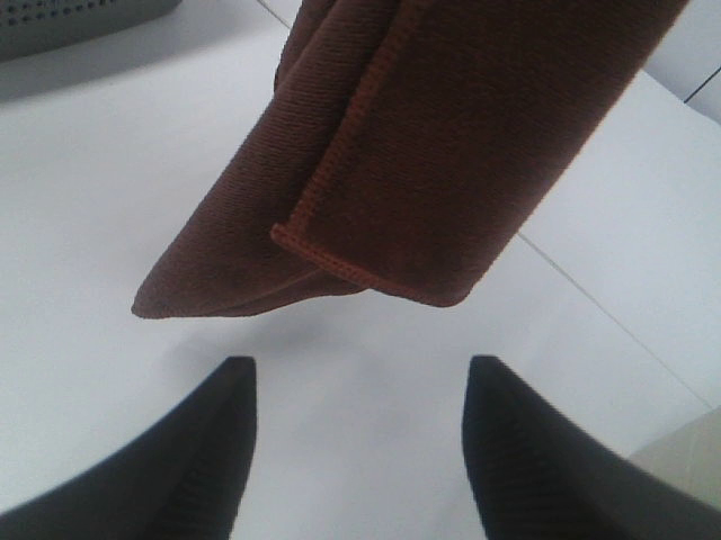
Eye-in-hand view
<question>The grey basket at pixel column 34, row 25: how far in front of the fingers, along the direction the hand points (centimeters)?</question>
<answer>The grey basket at pixel column 34, row 25 is 31.1 centimeters ahead.</answer>
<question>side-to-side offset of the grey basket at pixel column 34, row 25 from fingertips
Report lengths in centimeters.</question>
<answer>About 21.1 centimeters to the left.</answer>
